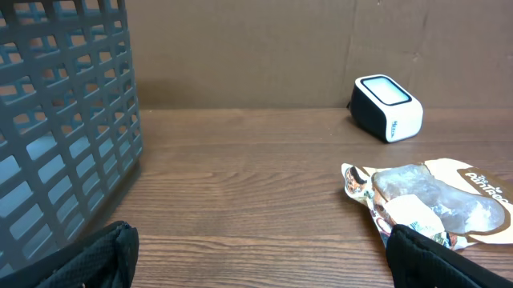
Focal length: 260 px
Operator: How far ahead, along the approach direction, is the packet from the gripper fingers in centimeters?
Robot: 17.5
Operator: Looking at the image, is the packet situated on the gripper's left or right?
Robot: right
